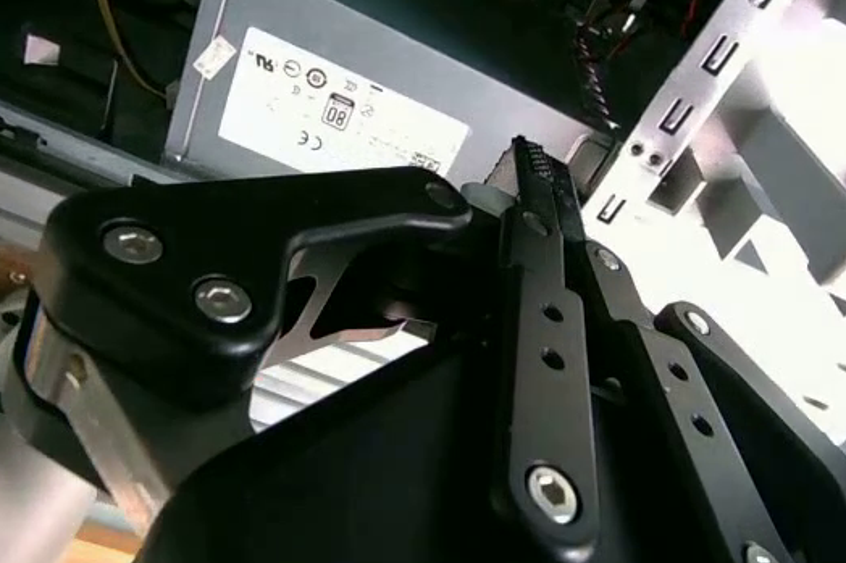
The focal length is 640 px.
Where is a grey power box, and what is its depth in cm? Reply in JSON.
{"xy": [351, 49], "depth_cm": 20.3}
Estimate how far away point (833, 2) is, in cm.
33.4
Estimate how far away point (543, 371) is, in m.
0.082
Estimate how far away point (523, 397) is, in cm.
7.6
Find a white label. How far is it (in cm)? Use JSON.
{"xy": [315, 116], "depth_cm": 21.6}
